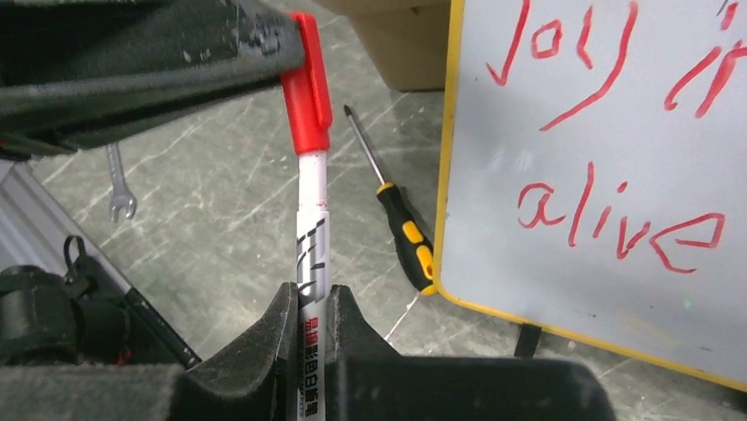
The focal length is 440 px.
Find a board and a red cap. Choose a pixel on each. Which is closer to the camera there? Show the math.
Board: at (596, 230), depth ~ 24.9 cm
Red cap: at (304, 80), depth ~ 12.6 cm
Comparison: 12.6 < 24.9
Closer: red cap
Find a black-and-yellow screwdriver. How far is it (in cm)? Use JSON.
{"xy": [411, 242], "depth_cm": 36.1}
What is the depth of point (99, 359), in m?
0.437
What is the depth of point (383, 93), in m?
0.426
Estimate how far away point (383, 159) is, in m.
0.413
